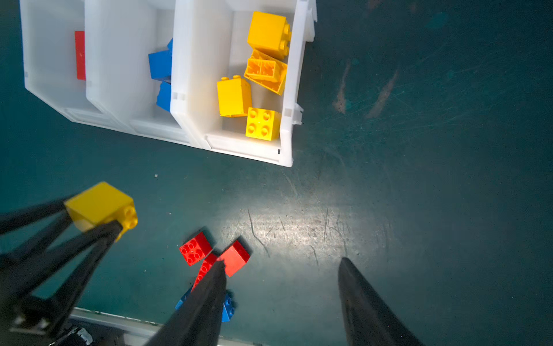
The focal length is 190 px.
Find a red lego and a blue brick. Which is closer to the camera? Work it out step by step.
Red lego: pixel (194, 250), depth: about 29.5 cm
Blue brick: pixel (164, 96), depth: about 25.6 cm
Comparison: 25.6 < 29.5
Closer to the camera: blue brick
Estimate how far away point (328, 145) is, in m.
0.246
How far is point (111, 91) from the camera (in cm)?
24.1
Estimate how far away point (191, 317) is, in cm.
6.4
